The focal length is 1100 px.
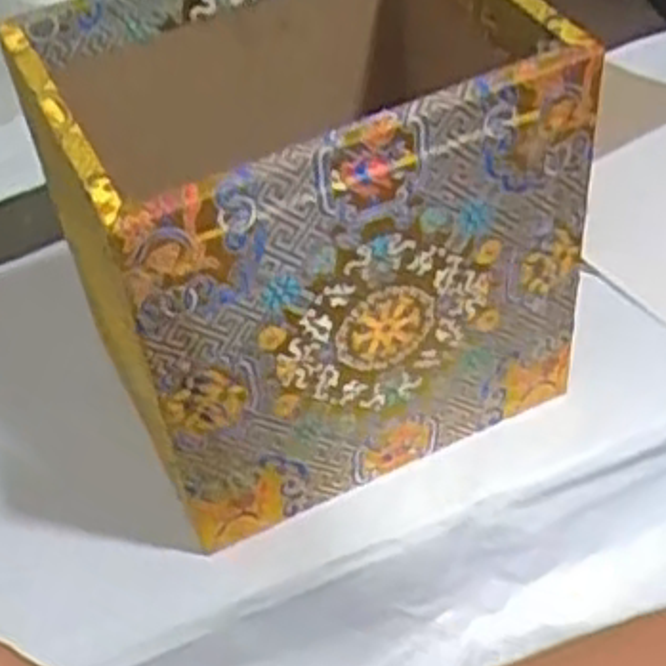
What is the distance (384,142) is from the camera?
1.202 ft

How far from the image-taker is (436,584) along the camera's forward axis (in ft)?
1.57

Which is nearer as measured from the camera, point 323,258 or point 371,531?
point 323,258

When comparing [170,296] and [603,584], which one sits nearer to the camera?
[170,296]

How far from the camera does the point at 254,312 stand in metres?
0.39

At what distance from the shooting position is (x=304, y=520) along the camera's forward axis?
1.551ft

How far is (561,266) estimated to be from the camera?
452mm

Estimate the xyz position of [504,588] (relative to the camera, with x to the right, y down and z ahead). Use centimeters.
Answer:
(7.6, 11.4, 48.8)

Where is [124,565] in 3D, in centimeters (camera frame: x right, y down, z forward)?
(-8.9, 10.0, 46.9)

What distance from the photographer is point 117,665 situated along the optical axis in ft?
1.46

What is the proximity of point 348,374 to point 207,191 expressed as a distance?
0.12 m

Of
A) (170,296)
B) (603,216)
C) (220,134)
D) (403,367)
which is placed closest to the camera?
(170,296)

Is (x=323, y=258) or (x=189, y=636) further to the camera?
(x=189, y=636)

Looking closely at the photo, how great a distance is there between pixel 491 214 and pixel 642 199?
0.24 m

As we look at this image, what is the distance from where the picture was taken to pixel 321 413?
43.8 centimetres

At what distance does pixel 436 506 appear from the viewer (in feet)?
1.56

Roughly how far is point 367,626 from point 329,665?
0.02 metres

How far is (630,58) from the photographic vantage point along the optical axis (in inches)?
27.25

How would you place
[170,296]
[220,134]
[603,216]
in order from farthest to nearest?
[603,216] → [220,134] → [170,296]

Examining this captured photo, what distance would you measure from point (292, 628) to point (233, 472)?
3.02 inches

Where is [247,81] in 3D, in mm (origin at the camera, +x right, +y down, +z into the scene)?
(-38, -111, 491)

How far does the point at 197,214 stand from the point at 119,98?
13.8 cm
